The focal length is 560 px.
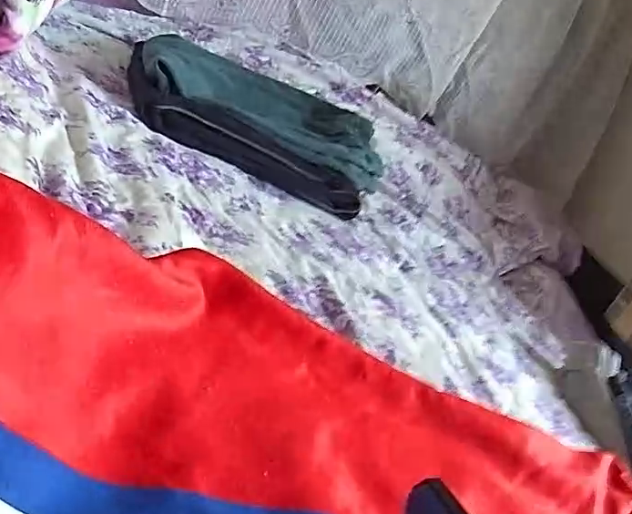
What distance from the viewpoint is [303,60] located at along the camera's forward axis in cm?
78.6

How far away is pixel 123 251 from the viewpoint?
0.187m

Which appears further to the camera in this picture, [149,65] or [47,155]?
[149,65]

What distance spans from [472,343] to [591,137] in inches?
32.33

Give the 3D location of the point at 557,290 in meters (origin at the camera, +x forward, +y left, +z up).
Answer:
(0.971, -0.452, -0.047)

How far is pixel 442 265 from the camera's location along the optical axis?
0.734m

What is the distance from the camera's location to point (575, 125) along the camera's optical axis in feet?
3.546

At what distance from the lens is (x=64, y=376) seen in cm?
14.6

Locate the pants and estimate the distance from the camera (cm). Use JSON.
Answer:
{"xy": [34, 370], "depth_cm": 13.5}

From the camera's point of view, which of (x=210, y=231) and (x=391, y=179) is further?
(x=391, y=179)

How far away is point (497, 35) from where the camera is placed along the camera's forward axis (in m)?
0.899

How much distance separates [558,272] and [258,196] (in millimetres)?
759

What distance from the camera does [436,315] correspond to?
1.706ft

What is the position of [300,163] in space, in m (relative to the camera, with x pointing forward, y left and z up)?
(0.538, 0.013, 0.090)

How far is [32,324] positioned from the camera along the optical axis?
140 millimetres

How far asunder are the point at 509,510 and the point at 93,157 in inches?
12.39

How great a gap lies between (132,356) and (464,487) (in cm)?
17.8

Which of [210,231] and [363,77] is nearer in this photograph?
[210,231]
